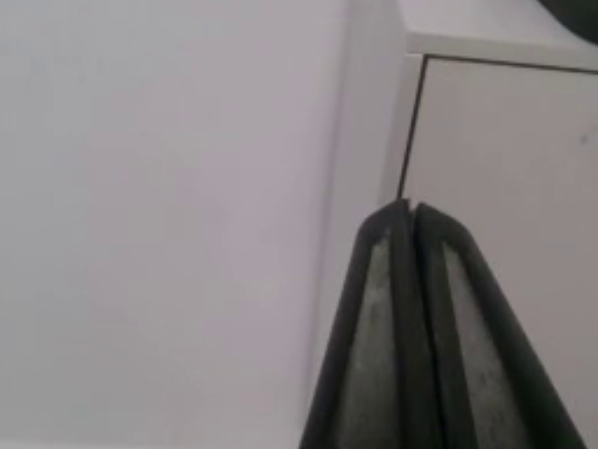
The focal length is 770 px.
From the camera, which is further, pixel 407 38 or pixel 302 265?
pixel 302 265

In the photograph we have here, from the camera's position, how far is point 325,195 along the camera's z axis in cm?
78.3

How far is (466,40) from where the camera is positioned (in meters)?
0.368

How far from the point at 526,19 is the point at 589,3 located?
3.2 cm

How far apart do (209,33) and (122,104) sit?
111mm

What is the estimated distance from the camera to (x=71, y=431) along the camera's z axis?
1.005m

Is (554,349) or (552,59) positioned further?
(554,349)

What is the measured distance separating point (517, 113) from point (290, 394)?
645 millimetres

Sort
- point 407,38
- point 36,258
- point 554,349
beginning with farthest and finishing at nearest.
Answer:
point 36,258 → point 554,349 → point 407,38

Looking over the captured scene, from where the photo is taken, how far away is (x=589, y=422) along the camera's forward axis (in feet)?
1.794

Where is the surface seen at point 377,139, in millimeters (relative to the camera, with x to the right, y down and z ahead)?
(44, -48, 429)

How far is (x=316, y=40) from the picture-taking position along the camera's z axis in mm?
698

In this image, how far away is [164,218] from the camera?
810mm

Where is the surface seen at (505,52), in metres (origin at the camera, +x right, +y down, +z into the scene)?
(0.101, -0.084, 0.372)

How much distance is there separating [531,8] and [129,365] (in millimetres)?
691

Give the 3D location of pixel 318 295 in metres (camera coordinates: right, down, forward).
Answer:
(0.021, 0.082, 0.863)

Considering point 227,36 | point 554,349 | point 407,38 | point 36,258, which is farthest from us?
point 36,258

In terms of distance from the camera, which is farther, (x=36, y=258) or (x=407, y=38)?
(x=36, y=258)

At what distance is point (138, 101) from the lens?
73.5 cm

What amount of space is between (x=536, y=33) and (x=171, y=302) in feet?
1.949

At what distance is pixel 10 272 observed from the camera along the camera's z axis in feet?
2.794

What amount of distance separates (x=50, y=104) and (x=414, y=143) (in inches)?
17.86

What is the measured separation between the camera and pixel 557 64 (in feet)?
1.237
